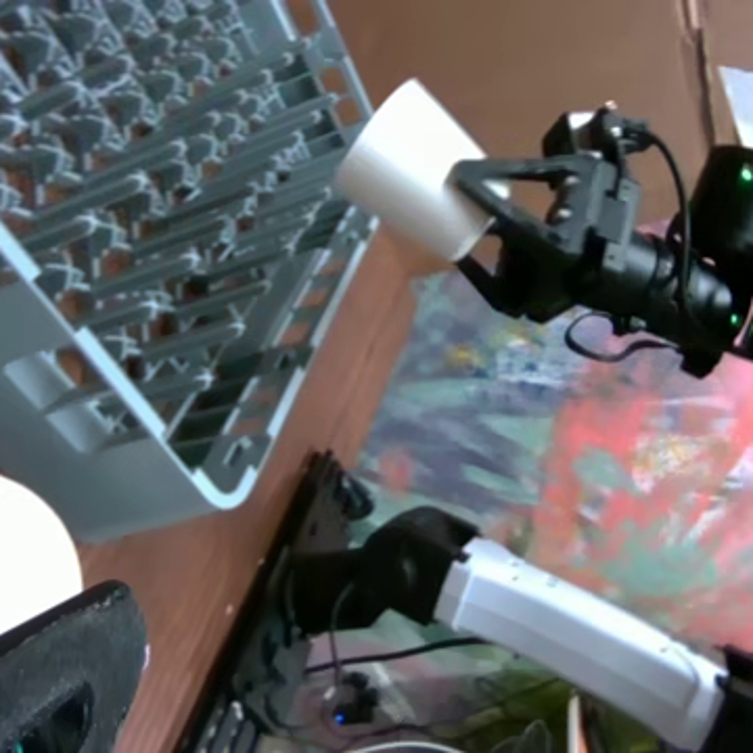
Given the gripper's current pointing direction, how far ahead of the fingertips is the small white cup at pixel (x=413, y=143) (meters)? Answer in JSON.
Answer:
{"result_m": 0.304}
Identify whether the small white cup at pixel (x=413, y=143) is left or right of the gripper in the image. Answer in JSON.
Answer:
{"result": "left"}
